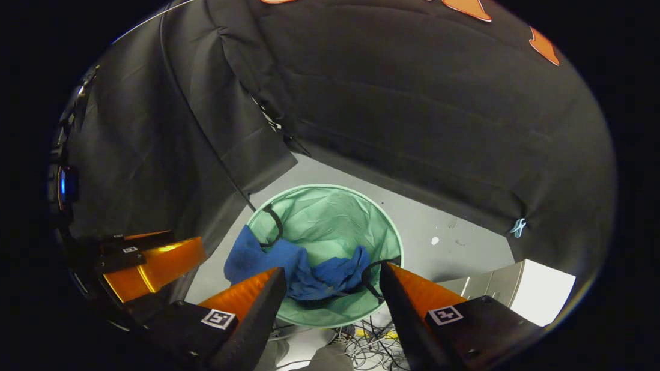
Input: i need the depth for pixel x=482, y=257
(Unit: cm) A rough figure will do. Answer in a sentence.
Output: The camera's distance to pixel x=482, y=257 comes out to 67 cm.
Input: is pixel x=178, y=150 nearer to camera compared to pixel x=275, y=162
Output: yes
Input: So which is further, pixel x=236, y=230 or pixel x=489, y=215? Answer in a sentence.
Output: In terms of distance to the camera, between pixel x=236, y=230 and pixel x=489, y=215 the larger belongs to pixel x=236, y=230.
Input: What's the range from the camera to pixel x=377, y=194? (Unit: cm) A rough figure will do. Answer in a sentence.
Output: Pixel x=377, y=194 lies at roughly 96 cm from the camera.
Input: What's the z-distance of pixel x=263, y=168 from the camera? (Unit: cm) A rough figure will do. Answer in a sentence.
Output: Looking through the camera, pixel x=263, y=168 is about 95 cm away.
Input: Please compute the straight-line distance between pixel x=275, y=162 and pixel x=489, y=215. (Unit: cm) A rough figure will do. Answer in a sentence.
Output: The Euclidean distance from pixel x=275, y=162 to pixel x=489, y=215 measures 117 cm.
